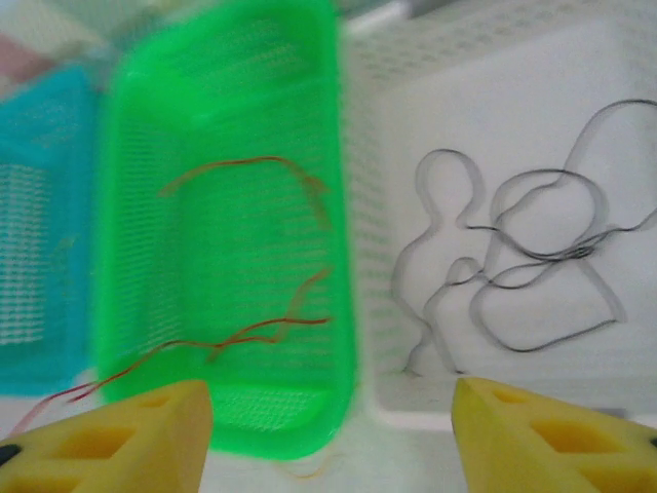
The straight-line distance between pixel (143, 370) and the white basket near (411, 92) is 0.37m.
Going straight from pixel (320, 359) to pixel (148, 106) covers 0.32m.
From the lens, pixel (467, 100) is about 0.34m away.
